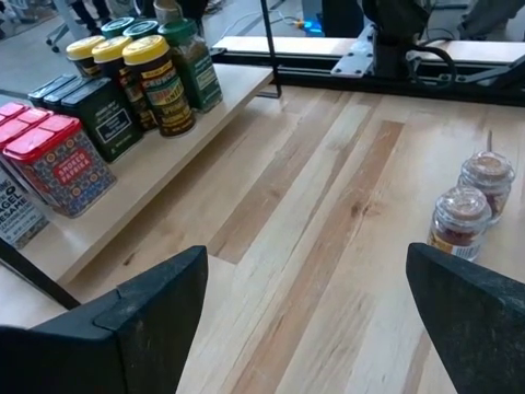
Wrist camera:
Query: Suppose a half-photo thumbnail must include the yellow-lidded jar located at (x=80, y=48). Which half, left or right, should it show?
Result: left
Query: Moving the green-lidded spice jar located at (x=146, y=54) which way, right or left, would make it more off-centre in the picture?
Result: left
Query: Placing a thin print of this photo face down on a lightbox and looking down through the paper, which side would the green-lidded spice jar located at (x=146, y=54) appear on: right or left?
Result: right
